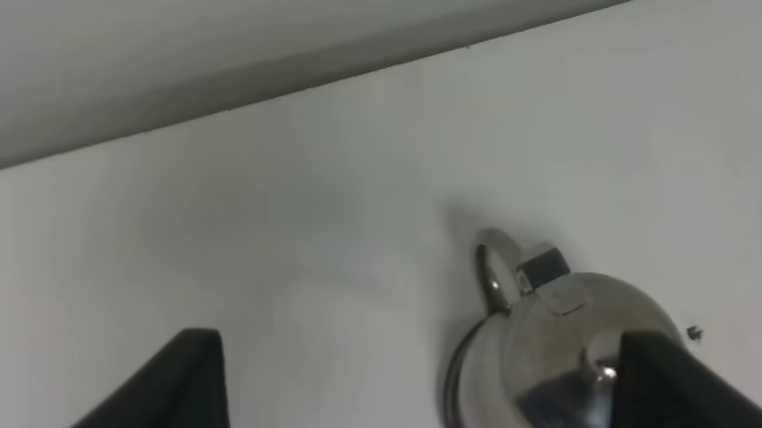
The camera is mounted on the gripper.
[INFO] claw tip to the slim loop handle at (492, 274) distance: 27 centimetres
